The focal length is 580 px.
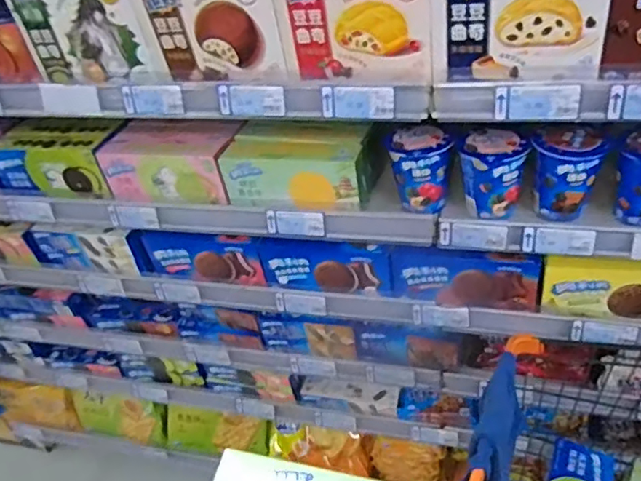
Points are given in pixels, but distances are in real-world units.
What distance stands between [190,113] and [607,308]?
676 millimetres

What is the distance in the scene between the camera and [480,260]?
865 mm

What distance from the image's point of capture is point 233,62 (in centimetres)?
77.9

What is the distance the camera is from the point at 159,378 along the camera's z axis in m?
1.397

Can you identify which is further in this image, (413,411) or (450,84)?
(413,411)

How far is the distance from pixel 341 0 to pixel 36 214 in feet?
2.360

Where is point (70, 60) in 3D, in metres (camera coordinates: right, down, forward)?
(-0.349, -0.251, 0.855)

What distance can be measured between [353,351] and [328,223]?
1.023 ft

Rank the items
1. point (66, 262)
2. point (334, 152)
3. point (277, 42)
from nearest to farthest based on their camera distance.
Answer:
point (277, 42), point (334, 152), point (66, 262)

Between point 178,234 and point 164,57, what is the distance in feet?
1.076

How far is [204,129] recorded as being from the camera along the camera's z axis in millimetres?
1002

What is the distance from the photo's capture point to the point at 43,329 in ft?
4.502

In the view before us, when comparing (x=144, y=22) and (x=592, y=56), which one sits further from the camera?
(x=144, y=22)

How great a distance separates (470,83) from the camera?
2.266ft

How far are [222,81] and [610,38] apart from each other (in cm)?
47.7

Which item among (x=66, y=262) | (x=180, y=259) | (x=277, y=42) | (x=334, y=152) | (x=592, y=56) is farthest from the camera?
(x=66, y=262)

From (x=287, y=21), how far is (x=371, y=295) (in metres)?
0.454

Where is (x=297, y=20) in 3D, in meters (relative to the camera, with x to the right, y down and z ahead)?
(-0.026, -0.265, 0.725)

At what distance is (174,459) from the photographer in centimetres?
149.3

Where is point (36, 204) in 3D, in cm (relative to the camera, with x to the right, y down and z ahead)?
(-51.4, -6.3, 108.6)

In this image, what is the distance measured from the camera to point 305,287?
1.000 metres

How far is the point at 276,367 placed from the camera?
1193 millimetres

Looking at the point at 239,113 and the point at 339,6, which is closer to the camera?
the point at 339,6
